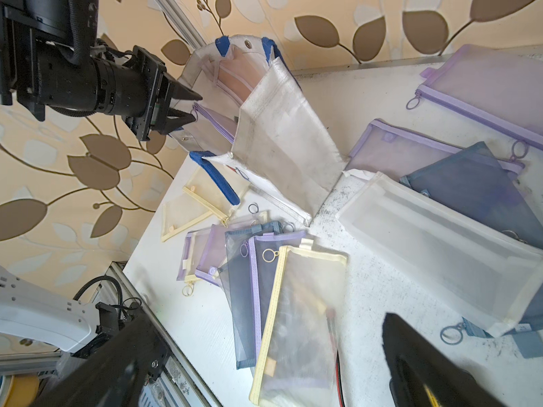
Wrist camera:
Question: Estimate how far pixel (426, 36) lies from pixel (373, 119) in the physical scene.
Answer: It's about 7.0 in.

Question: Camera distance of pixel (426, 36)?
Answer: That's 17.6 in.

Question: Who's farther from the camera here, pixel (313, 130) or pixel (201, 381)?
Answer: Pixel (201, 381) sits farther back.

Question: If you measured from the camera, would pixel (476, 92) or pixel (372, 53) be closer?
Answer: The closer one is pixel (476, 92).

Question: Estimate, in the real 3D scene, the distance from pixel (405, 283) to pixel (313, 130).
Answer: I'd say 10.0 in.

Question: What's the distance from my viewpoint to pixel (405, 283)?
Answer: Somewhere near 13.4 in.

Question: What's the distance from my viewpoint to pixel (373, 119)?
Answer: Estimated at 17.8 in.

